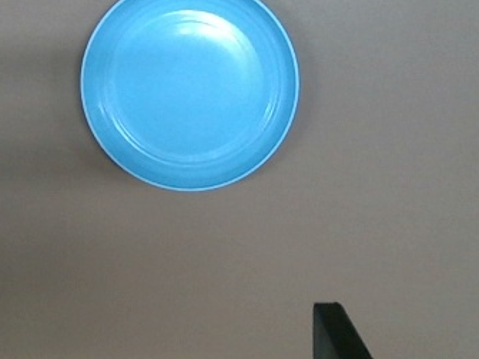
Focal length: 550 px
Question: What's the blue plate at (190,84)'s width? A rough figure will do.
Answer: Approximately 20 cm.

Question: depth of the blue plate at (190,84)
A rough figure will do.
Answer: Roughly 52 cm.

